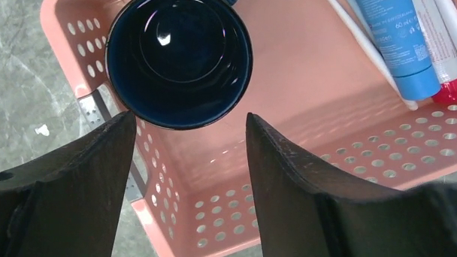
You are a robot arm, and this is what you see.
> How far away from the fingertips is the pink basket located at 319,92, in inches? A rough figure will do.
7
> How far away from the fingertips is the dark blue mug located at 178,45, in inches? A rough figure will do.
5
